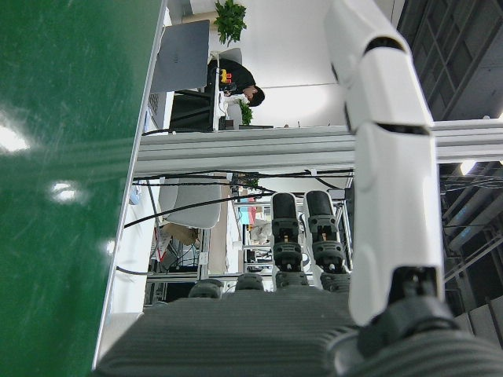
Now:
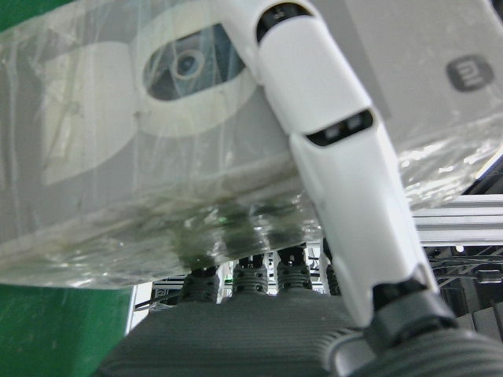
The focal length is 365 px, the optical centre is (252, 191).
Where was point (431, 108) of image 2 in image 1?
out of view
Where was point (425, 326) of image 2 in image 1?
on the gripper
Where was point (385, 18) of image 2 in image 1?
out of view
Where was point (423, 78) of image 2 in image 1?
out of view
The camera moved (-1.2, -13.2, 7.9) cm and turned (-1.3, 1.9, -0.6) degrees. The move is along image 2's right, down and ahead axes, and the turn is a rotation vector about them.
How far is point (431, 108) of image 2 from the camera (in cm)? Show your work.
In image 1: out of view, so can't triangulate
Estimated depth ≈ 16.3 cm
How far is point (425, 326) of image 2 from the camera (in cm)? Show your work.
In image 1: it moves with the camera, so can't triangulate
Estimated depth ≈ 10.3 cm
